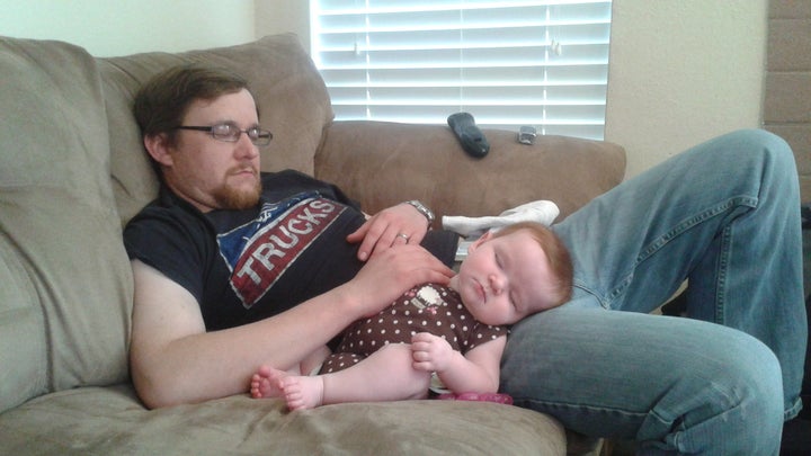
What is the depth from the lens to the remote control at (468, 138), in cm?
209.8
